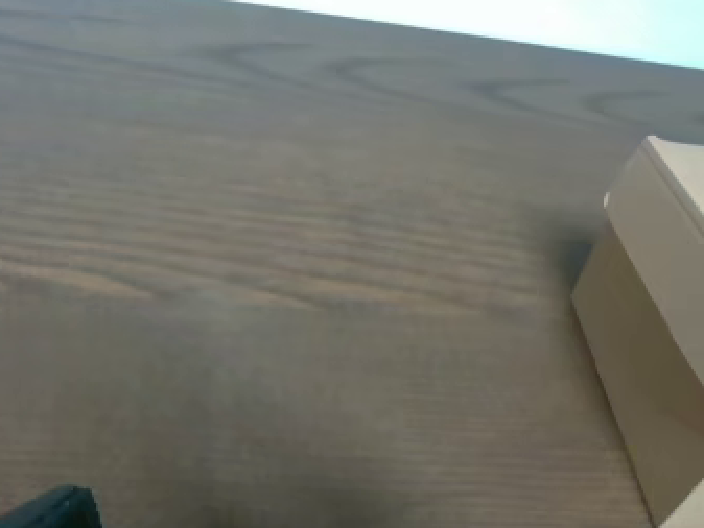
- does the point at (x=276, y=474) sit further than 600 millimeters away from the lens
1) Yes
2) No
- 2
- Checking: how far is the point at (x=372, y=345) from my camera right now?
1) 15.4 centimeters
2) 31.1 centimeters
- 2
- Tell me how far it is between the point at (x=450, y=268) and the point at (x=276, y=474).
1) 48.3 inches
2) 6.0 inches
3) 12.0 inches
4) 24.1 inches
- 2
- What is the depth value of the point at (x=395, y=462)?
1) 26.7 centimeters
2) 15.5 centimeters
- 1
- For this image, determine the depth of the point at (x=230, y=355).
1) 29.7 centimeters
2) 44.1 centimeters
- 1
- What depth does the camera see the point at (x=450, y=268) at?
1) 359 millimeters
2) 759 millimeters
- 1
